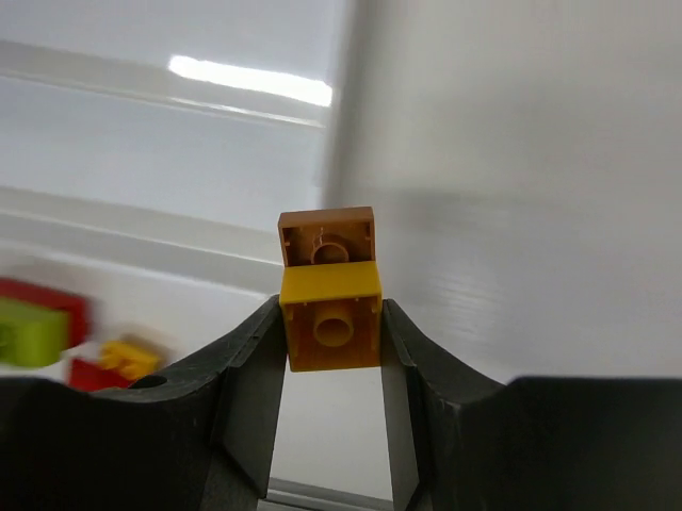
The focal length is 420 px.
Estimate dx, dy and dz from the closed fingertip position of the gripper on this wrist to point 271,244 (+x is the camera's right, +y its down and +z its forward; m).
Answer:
(-0.039, -0.024, 0.090)

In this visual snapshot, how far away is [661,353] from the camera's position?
0.799 feet

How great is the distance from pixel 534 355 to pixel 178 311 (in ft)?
0.72

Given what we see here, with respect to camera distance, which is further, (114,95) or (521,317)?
(521,317)

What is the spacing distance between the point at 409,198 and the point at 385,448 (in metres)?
0.17

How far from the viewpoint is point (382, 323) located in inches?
5.08

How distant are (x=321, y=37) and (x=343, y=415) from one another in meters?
0.23

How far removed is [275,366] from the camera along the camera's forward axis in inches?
4.68

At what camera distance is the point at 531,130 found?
0.689 ft

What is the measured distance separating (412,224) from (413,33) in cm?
9.5

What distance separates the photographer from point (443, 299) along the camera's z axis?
0.24 m

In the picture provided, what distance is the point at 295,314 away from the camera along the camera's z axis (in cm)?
13.3

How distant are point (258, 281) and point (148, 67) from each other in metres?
0.13

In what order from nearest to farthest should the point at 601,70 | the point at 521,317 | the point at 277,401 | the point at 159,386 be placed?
1. the point at 159,386
2. the point at 277,401
3. the point at 601,70
4. the point at 521,317

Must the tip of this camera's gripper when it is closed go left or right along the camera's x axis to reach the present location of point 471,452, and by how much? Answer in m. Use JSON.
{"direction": "right", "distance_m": 0.019}

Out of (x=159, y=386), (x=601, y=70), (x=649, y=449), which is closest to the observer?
(x=649, y=449)

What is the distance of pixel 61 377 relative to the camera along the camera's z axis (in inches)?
11.36

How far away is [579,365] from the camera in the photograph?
0.822ft

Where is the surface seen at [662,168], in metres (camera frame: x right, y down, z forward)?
(0.159, -0.043, 0.210)

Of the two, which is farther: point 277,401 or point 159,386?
point 277,401

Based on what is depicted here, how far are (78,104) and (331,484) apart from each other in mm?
291

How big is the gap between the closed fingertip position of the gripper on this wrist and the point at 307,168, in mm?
99

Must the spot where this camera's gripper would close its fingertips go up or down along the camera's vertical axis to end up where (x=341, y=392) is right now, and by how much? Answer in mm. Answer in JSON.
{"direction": "down", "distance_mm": 72}

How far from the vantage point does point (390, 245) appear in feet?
0.77

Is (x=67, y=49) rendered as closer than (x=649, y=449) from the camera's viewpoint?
No

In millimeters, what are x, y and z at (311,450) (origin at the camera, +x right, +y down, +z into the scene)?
(-27, 138, 290)

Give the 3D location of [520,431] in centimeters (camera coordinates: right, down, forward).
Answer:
(1.4, 1.4, 3.3)
